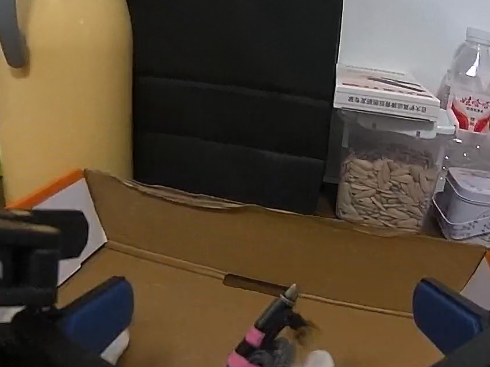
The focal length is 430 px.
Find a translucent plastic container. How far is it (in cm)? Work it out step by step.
Location: (390, 157)
Edge pixels: (340, 165), (439, 171)
Span in the image = sqrt((439 - 340)**2 + (171 - 165)**2) = 99 px
Physical span ~ 10.1 cm
Depth = focal length * physical span / span in the image = 430 * 10.1 / 99 = 43.9 cm
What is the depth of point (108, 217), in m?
0.343
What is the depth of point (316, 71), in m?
0.408
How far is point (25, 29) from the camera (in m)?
0.290
